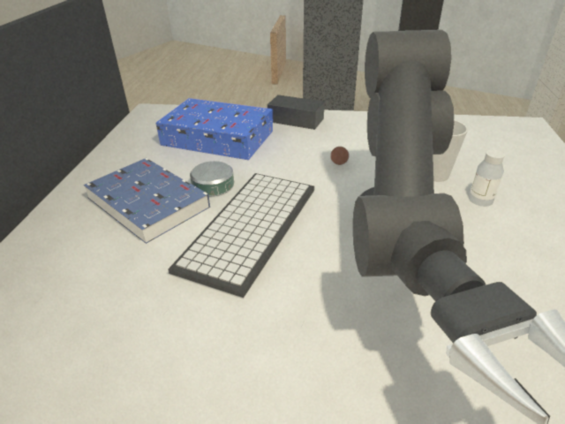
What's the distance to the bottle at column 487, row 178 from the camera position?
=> approximately 757 mm
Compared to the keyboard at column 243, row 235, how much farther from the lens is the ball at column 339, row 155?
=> approximately 183 mm
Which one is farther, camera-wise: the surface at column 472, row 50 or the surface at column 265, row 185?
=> the surface at column 472, row 50
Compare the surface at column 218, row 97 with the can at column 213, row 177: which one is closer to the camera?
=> the can at column 213, row 177
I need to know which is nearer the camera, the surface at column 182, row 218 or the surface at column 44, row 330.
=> the surface at column 44, row 330
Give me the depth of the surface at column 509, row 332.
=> approximately 363 mm
